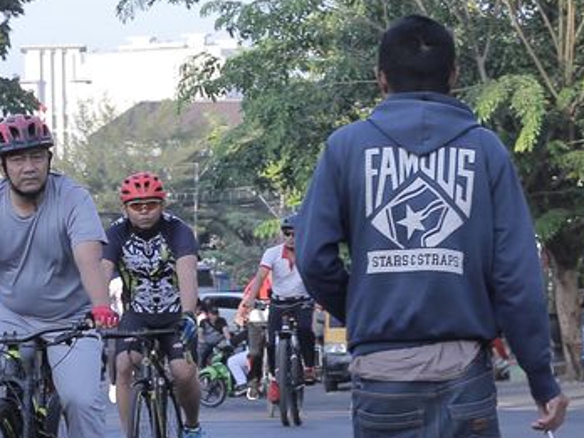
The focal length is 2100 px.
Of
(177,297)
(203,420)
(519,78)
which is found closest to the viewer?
(177,297)

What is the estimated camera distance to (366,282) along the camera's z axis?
5306 mm

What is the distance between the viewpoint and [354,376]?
5399mm

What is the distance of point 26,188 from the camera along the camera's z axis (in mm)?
8443

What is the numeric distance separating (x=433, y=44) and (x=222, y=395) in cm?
2043

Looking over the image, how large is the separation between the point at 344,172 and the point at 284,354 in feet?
42.3

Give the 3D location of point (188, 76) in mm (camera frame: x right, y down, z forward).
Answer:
(-1584, -2191, 32248)

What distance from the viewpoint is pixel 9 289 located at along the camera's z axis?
8604 mm

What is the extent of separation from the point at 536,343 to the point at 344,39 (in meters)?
25.7

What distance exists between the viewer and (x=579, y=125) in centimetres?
2992

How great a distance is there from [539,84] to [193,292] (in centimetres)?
1855

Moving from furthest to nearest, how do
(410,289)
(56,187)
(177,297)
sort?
(177,297) > (56,187) > (410,289)

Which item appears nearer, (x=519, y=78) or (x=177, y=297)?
(x=177, y=297)

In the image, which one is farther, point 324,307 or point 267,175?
point 267,175

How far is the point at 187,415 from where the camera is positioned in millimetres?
11418

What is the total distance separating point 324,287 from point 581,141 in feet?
82.1

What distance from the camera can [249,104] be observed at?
31.2 meters

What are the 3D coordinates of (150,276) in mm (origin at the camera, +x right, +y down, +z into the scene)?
(-772, 311, 11424)

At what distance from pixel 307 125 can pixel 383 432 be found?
25.5 m

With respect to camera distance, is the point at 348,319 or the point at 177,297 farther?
the point at 177,297

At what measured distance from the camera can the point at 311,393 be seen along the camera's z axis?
29.5 m

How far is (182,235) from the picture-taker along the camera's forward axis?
11415mm

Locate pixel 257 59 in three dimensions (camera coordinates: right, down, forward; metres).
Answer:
(-0.51, -2.35, 31.08)
